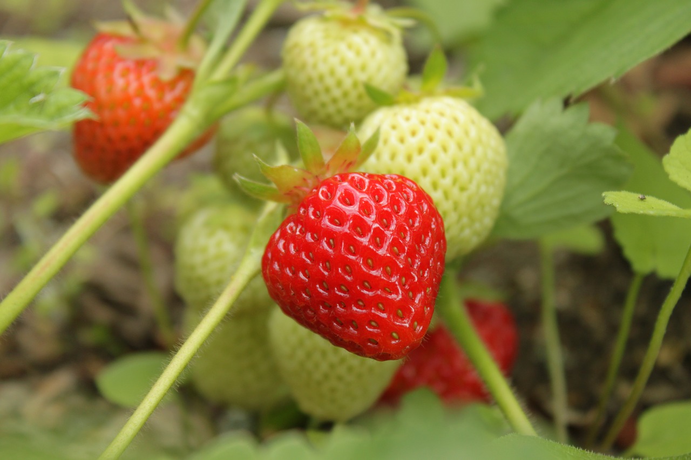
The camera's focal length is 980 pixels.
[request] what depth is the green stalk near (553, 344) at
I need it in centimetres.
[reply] 21.7
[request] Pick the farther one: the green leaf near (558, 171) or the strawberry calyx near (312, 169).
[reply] green leaf
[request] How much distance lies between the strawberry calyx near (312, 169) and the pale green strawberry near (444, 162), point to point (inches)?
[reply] 0.8
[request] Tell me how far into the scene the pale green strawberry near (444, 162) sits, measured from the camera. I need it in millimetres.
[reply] 155
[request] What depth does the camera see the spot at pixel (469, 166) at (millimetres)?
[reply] 157
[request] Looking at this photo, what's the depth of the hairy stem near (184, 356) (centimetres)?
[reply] 14.0
